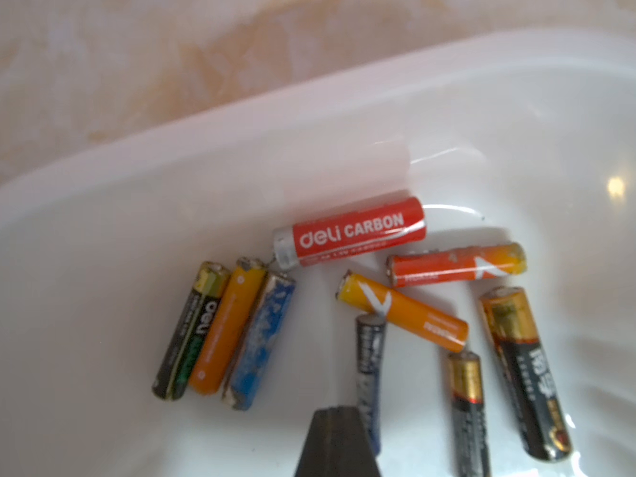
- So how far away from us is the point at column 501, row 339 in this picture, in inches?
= 3.9
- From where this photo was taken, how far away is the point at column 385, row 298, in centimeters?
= 10.3
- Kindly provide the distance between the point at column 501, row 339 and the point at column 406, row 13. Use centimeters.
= 11.2
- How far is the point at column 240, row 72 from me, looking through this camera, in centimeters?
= 12.1
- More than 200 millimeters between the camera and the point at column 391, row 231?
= nope
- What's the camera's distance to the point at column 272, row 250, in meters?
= 0.114
